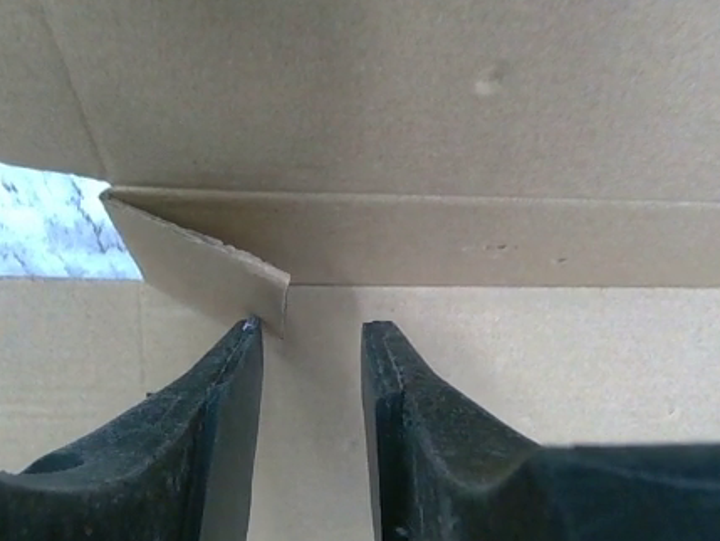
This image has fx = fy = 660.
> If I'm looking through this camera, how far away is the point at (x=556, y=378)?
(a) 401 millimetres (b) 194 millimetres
b
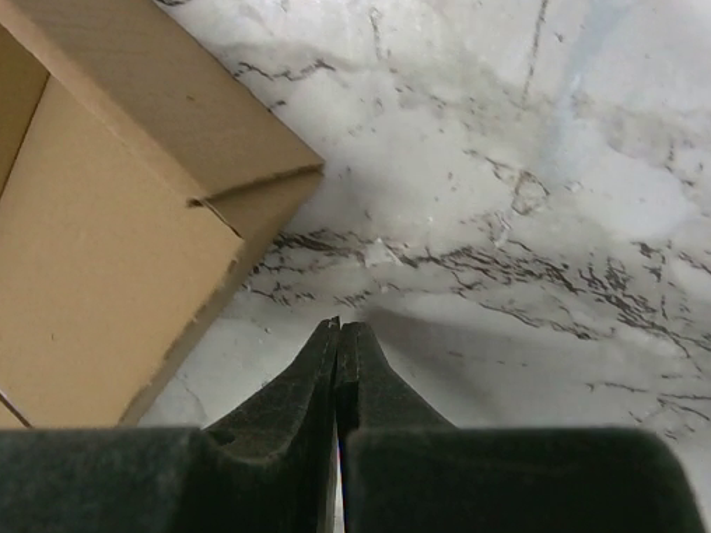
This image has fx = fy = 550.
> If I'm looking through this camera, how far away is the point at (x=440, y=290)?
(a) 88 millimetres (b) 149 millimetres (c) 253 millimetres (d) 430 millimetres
b
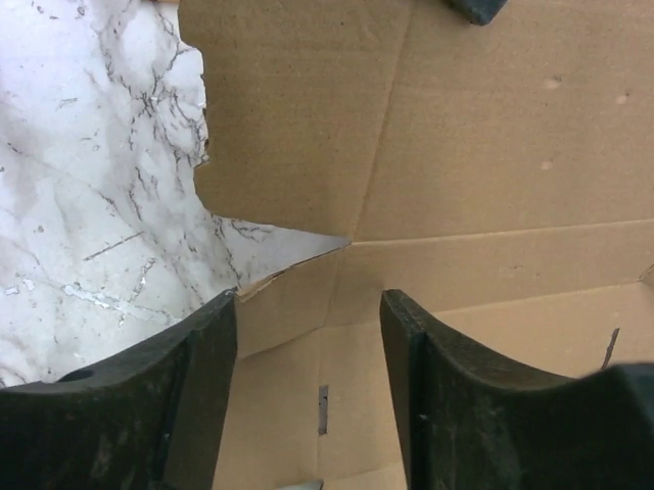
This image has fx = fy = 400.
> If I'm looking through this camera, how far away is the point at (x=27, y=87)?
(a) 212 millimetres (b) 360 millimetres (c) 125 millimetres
a
